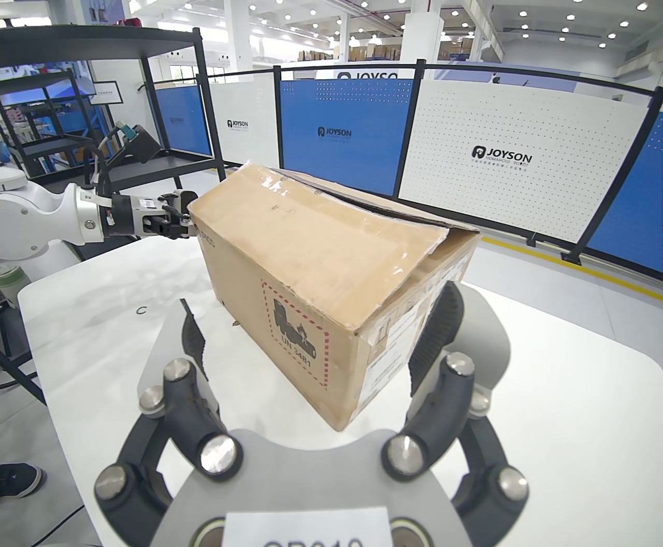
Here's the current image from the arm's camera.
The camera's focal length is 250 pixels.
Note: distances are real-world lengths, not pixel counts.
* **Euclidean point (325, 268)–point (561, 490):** 0.319m.
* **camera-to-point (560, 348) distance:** 0.357m.
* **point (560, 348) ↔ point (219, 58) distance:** 5.409m.
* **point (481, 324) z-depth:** 0.081m.
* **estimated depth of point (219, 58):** 3.834m.
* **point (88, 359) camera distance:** 0.332m.
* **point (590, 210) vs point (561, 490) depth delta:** 1.459m.
